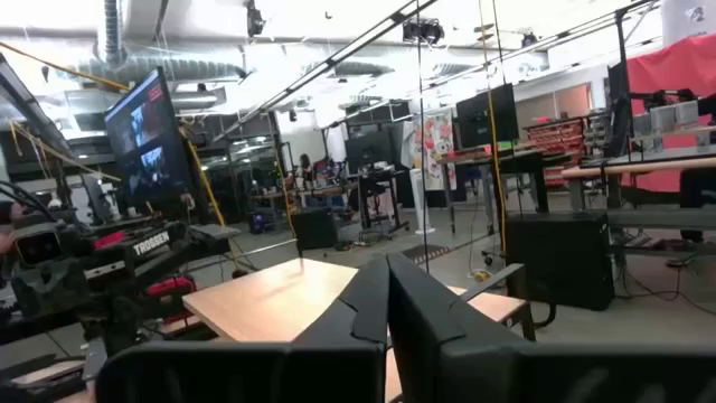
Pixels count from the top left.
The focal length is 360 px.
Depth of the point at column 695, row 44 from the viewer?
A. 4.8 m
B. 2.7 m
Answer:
B.
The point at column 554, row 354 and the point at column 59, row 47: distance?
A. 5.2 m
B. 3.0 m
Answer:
A.
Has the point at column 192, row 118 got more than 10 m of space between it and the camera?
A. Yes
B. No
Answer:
B.
